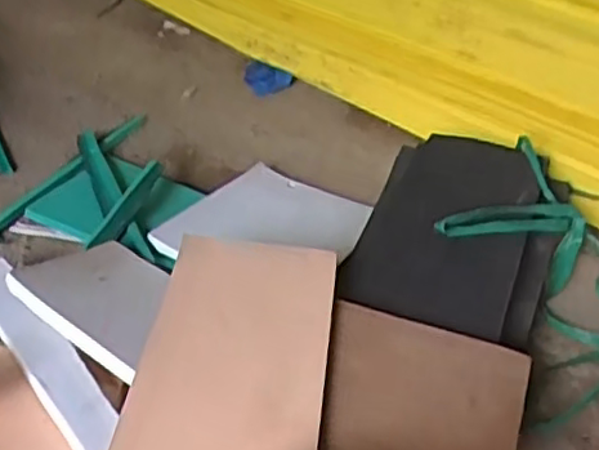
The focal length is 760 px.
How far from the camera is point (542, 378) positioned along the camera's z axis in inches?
27.56

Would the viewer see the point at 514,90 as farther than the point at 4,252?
Yes

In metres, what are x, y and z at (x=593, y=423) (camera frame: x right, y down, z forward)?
(0.261, 0.177, 0.664)

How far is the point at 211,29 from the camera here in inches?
47.80

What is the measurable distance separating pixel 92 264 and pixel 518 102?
20.97 inches

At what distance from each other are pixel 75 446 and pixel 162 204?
13.89 inches

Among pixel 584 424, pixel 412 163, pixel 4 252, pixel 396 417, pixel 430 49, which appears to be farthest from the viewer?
pixel 430 49

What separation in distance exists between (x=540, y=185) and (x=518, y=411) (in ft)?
1.259

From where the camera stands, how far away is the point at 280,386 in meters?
0.585

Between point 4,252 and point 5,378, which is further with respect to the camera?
point 4,252

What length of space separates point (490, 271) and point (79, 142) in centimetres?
49.6

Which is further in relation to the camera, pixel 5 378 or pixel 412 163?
pixel 412 163

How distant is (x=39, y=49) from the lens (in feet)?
3.731

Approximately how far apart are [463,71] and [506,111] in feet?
0.262

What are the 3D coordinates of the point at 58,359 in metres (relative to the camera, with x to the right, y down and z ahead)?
(-0.188, 0.105, 0.608)

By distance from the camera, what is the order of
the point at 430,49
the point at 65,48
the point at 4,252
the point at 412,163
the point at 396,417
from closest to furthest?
1. the point at 396,417
2. the point at 4,252
3. the point at 412,163
4. the point at 430,49
5. the point at 65,48

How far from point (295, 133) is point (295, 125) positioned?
0.045 ft

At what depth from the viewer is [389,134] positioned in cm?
105.5

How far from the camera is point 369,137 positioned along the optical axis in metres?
1.051

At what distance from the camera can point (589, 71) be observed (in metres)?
0.848

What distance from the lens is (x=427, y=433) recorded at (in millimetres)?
568

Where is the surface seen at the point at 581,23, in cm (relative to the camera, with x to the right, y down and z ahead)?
(31.9, -22.8, 85.1)

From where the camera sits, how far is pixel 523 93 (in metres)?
0.914
